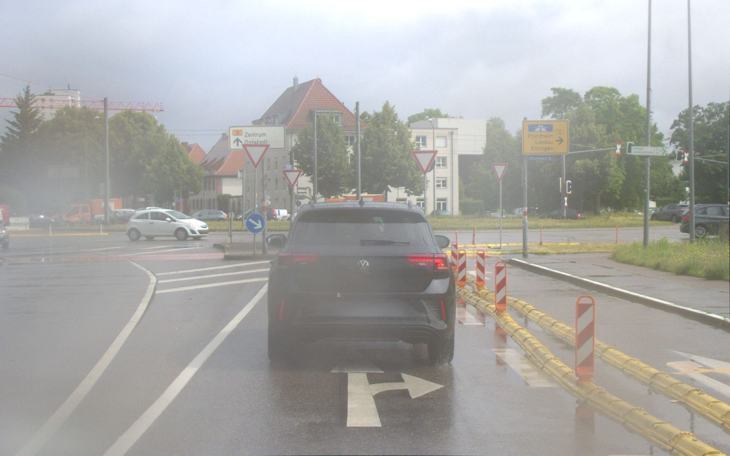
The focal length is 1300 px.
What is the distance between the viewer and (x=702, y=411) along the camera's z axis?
385 inches

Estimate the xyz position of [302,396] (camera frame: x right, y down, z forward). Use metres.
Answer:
(-0.53, 1.51, 11.48)

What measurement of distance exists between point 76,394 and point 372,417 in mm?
2625

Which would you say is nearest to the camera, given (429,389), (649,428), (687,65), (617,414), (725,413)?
(649,428)

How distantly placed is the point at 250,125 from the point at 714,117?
24.8 metres

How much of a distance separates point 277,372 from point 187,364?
2.62 ft

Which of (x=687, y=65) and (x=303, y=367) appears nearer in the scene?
(x=303, y=367)

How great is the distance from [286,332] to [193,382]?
0.93m

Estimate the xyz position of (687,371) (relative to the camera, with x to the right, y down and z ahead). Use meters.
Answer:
(3.04, 1.37, 12.18)

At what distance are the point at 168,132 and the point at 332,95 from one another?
5.41m

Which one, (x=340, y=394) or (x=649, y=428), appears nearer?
(x=649, y=428)

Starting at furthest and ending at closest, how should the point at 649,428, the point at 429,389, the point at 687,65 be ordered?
the point at 687,65 > the point at 429,389 > the point at 649,428

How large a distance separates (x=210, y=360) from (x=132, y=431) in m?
3.83

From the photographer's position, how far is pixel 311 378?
453 inches

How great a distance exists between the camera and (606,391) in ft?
33.7

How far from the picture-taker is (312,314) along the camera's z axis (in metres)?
11.6

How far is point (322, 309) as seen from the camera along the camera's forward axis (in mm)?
11251

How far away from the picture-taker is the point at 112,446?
8.19 meters

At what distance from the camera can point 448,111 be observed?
42.3 meters

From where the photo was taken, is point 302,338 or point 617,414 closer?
point 617,414

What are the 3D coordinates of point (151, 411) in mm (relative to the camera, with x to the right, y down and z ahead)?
(-1548, 1370, 9539)

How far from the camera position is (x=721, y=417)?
9.20 meters

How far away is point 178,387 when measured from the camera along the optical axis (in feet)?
35.4
